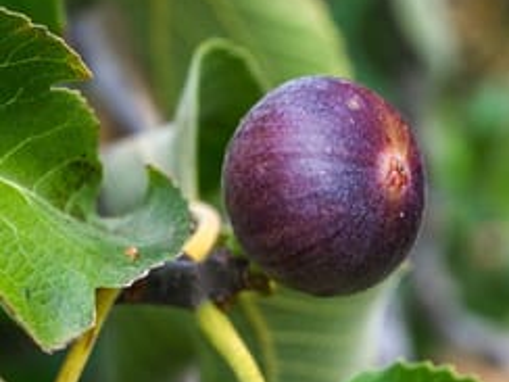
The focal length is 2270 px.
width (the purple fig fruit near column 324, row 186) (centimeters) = 3.8
